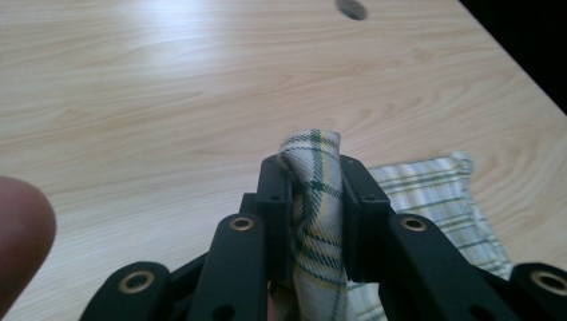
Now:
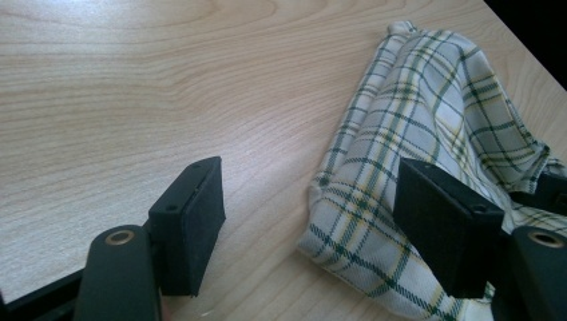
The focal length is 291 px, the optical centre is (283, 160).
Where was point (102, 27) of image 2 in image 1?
[241, 153]
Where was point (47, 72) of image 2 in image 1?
[220, 182]
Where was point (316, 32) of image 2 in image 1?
[358, 138]
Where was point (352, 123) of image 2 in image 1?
hidden
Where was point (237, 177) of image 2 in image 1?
hidden
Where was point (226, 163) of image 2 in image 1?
hidden
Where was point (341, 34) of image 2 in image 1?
[377, 136]
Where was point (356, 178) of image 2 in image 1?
hidden
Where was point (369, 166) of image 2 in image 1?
hidden
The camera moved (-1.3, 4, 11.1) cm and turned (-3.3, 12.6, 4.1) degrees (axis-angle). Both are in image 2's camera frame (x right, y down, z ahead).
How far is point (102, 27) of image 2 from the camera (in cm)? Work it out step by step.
Same point in image 1: (241, 153)
Lens distortion: small
Without the rotation = (241, 153) rotated by (3.3, -12.6, -4.1) degrees = (171, 141)
Disparity in y = 141 - 27 = 114 px
Pixels from centre = 141 - 160 = -19 px
Depth = (focal length · move down - pixels from centre · move ahead) / disparity = (291 · 4 - (-19) · 11.1) / 114 = (1164 - (-210.9)) / 114 = 1374.9 / 114 = 12.1 cm
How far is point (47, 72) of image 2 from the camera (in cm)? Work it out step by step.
Same point in image 1: (220, 182)
Lens distortion: small
Without the rotation = (220, 182) rotated by (3.3, -12.6, -4.1) degrees = (150, 173)
Disparity in x = 150 - 47 = 103 px
Pixels from centre = 150 - 283 = -133 px
Depth = (focal length · move right - pixels from centre · move ahead) / disparity = (291 · (-1.3) - (-133) · 11.1) / 103 = (-378.3 - (-1476.3)) / 103 = 1098 / 103 = 10.7 cm
